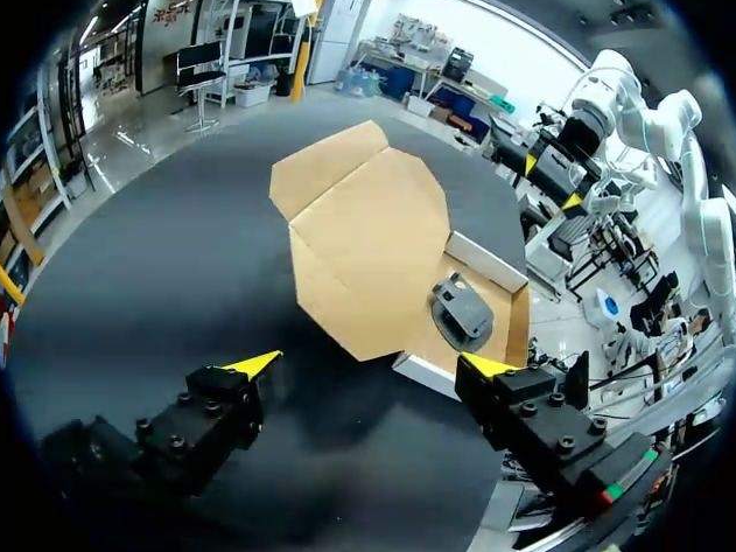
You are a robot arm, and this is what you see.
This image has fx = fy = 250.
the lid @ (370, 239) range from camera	8.1 inches
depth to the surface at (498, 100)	114.3 inches
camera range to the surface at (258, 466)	5.6 inches
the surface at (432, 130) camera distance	117.2 inches
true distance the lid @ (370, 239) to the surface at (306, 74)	165.1 inches
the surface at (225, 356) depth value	7.5 inches
